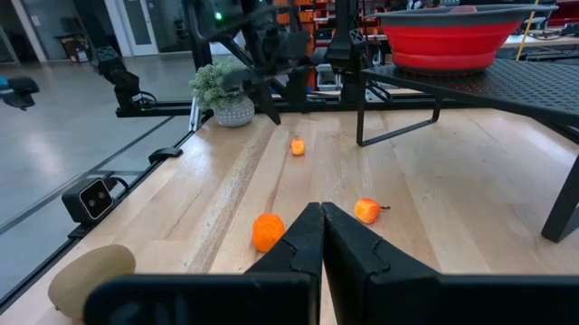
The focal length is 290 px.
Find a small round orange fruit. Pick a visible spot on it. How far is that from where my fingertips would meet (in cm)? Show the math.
Where the fingertips would meet: pixel (318, 214), depth ≈ 10.9 cm
Small round orange fruit: pixel (268, 229), depth ≈ 31.7 cm
Forward = object depth − fingertip depth = 31.7 − 10.9 = 20.8 cm
Right of the fingertips ≈ -3.5 cm
Down from the fingertips ≈ 5.2 cm
Straight-line distance = √(forward² + right² + down²) = √(20.8² + (-3.5)² + 5.2²) = 21.7 cm
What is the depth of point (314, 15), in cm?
229.4
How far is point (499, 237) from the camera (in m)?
0.317
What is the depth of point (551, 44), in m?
1.967
